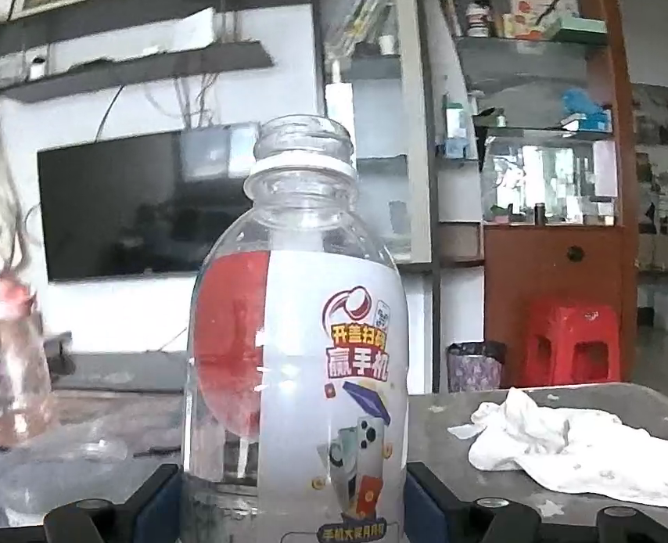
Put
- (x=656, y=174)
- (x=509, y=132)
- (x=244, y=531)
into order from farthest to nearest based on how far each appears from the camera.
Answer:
(x=656, y=174) → (x=509, y=132) → (x=244, y=531)

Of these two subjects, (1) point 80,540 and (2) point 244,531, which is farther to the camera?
(2) point 244,531

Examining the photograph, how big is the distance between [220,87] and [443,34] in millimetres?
967

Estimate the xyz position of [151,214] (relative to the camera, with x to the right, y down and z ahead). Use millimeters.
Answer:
(-775, -252, 2417)

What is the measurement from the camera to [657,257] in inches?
148.54

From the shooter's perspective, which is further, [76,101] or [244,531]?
[76,101]

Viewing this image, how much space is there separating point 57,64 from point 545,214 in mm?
2294

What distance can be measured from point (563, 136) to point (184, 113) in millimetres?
1750

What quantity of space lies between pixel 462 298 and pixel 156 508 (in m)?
2.398

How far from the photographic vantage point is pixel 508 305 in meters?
2.456

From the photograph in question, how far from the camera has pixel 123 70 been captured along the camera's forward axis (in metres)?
2.186

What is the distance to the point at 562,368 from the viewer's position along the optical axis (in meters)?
2.169

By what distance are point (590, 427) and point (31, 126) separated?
2600 mm

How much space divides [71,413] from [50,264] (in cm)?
204.8

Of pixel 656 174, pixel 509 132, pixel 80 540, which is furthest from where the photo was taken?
pixel 656 174

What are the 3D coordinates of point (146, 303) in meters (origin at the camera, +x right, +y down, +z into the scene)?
(-0.825, 0.135, 2.493)

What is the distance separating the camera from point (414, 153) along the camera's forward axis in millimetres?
2111

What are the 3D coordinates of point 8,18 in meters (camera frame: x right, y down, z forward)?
(-1.303, -1.083, 1.980)

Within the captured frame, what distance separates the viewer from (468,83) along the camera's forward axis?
2.427m

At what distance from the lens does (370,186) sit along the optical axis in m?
2.194

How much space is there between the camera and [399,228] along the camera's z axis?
2.172 meters

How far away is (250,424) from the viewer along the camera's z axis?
0.109 meters

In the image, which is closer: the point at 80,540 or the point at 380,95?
the point at 80,540
